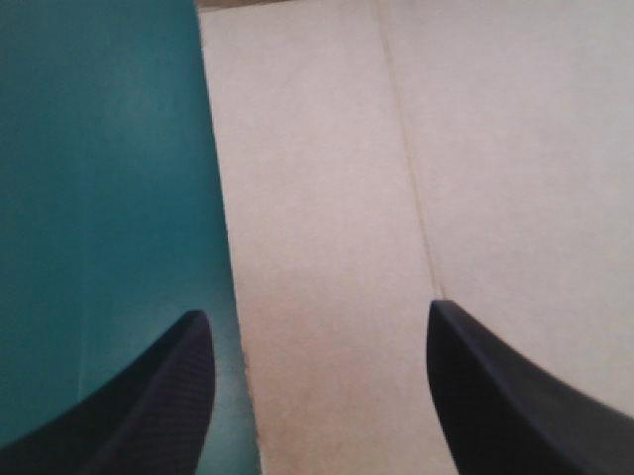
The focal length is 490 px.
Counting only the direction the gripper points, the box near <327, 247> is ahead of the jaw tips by 14 centimetres.
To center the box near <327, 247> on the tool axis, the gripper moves 1 centimetre to the right and 4 centimetres down.
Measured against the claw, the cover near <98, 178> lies left.
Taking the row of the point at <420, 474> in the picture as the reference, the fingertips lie above it.
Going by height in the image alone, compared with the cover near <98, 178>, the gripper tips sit lower.
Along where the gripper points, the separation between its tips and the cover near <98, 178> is 18 centimetres.
